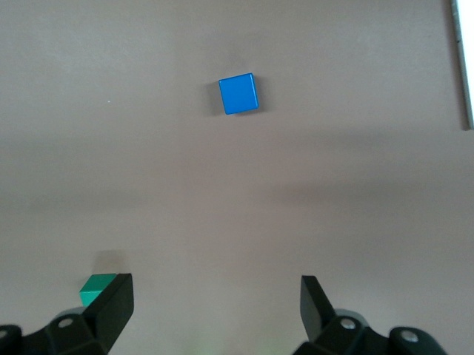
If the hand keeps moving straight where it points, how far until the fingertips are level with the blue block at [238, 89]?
26.2 cm

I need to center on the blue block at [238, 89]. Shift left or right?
Right

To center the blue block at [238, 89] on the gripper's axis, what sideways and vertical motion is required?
1.2 cm right / 15.8 cm up

